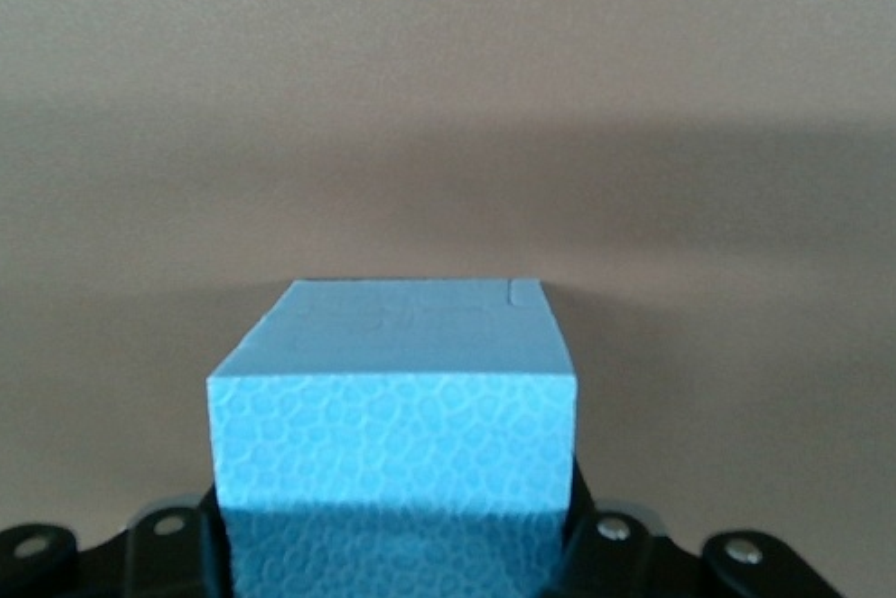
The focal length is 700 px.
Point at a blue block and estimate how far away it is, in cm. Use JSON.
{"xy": [391, 416], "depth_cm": 11.8}
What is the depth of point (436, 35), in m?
0.157
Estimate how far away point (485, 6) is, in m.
0.155
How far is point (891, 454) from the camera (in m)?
0.176
